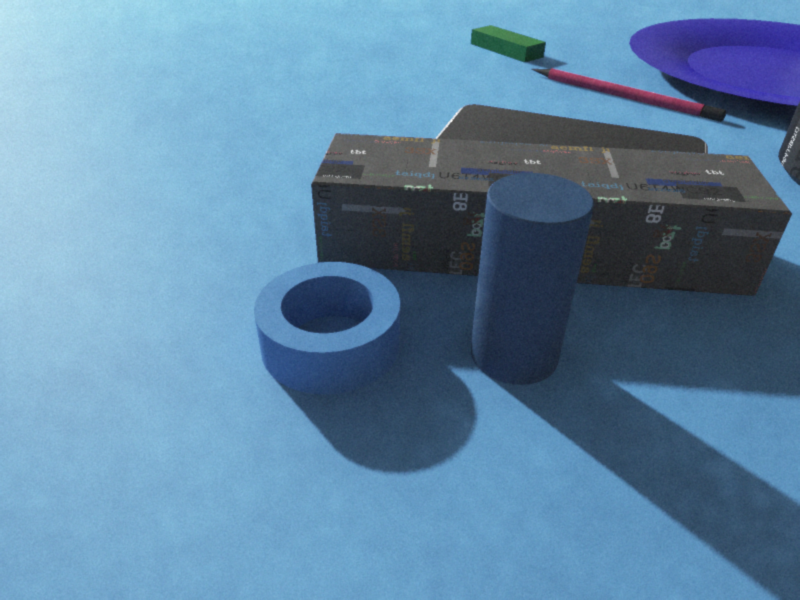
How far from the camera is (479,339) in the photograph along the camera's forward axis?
0.692 ft

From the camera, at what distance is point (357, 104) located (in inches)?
16.27

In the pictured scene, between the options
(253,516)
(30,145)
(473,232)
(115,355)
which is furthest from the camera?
(30,145)

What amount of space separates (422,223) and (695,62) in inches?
13.79

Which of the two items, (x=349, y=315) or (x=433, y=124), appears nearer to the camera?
(x=349, y=315)

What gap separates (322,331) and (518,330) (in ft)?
0.247

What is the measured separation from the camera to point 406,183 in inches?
9.54

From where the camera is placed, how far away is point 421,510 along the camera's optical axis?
0.173 m

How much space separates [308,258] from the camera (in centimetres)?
27.1

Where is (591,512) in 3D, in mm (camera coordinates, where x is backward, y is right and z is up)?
(-174, 53, -59)

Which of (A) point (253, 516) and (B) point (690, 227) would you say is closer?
(A) point (253, 516)

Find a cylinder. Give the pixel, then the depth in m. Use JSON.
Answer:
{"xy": [528, 274], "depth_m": 0.184}

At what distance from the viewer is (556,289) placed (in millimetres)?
188

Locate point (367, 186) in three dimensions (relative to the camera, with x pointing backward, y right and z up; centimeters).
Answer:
(-24.1, -1.3, 4.4)

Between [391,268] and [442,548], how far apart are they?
127 millimetres

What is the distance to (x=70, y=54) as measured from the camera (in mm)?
491

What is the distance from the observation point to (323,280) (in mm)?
229

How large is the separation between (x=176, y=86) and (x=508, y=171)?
0.949 ft
